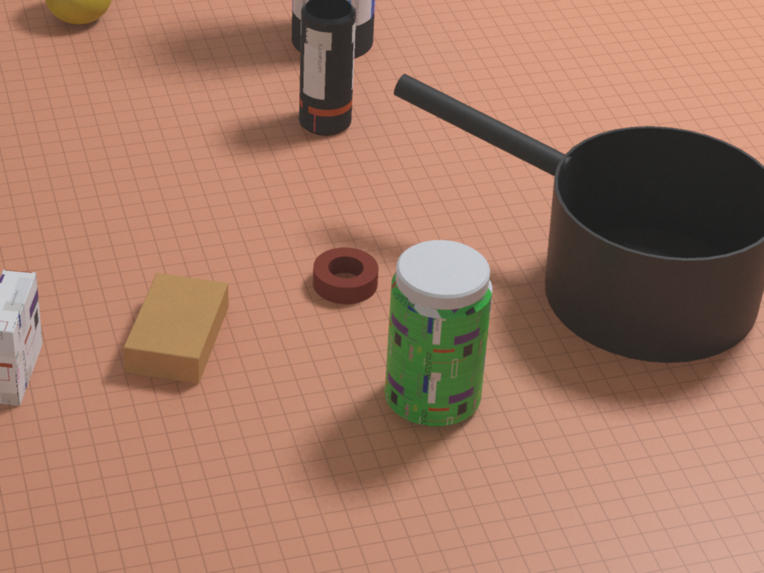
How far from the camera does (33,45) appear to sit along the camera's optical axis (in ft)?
6.594

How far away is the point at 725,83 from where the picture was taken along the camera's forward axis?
2.013m

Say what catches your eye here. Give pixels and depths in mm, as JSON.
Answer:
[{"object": "can", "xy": [327, 66], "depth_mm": 1846}, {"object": "box", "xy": [176, 328], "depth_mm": 1613}]

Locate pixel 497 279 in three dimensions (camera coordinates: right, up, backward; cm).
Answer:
(10.5, 0.6, -173.2)

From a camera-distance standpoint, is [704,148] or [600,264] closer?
[600,264]

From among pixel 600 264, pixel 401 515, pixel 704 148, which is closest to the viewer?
pixel 401 515

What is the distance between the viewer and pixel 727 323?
64.64 inches

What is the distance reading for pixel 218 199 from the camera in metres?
1.809

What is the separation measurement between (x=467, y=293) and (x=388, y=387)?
13.2cm

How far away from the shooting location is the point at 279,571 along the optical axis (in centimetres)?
144.0

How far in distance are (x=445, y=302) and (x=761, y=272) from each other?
0.315m

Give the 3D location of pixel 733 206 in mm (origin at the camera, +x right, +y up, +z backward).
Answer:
(321, 73, -1739)

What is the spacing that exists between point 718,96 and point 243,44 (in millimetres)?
506

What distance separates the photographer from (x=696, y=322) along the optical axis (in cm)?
162.4

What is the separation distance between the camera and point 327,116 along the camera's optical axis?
6.178 feet

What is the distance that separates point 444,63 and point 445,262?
0.547m

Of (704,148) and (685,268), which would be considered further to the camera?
(704,148)

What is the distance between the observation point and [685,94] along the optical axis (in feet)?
6.536
